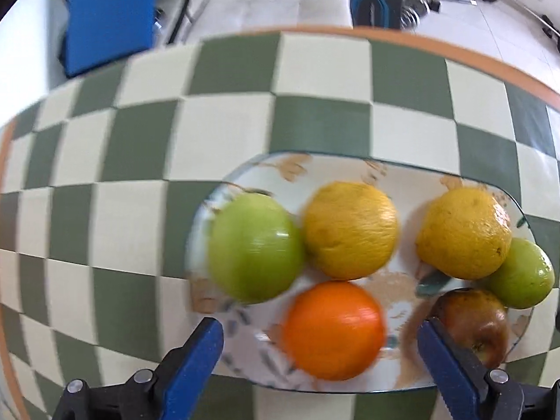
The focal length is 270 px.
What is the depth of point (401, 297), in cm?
18.8
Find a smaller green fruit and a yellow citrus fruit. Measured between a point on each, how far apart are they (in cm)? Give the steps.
Smaller green fruit: pixel (524, 275), depth ≈ 14.4 cm
Yellow citrus fruit: pixel (351, 229), depth ≈ 13.8 cm
Difference across the image ≈ 12.7 cm
Depth difference = 14.4 − 13.8 = 0.6 cm
Total distance = √(difference across the image² + depth difference²) = √(12.7² + 0.6²) = 12.7 cm
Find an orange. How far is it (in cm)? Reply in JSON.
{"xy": [334, 329], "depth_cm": 14.0}
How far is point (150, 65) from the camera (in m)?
0.18
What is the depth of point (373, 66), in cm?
19.6
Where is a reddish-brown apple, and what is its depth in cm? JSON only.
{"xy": [478, 326], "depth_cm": 13.7}
